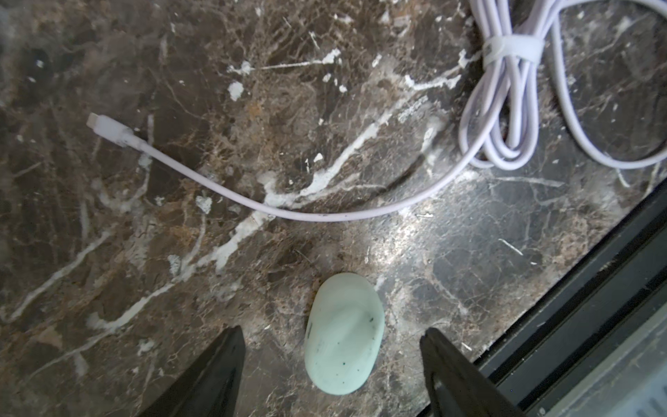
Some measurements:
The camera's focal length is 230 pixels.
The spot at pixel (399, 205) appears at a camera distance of 12 cm.
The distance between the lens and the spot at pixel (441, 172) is 14 cm.
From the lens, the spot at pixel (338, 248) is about 14 cm away.
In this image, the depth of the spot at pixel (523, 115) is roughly 13 cm.
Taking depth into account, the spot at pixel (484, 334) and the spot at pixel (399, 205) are 11 cm apart.
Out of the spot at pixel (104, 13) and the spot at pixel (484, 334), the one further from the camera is the spot at pixel (484, 334).
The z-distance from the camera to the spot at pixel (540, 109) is 14 cm.
